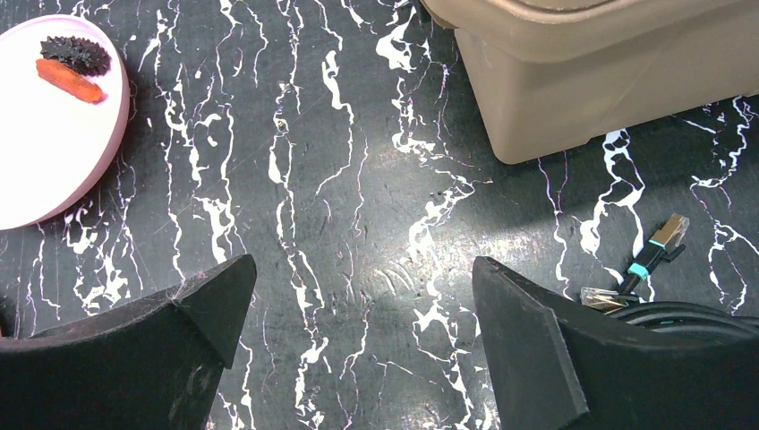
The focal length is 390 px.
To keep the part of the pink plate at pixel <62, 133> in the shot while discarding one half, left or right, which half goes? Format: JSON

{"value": "right"}

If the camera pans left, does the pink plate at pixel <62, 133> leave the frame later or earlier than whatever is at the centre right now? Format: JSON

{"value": "later"}

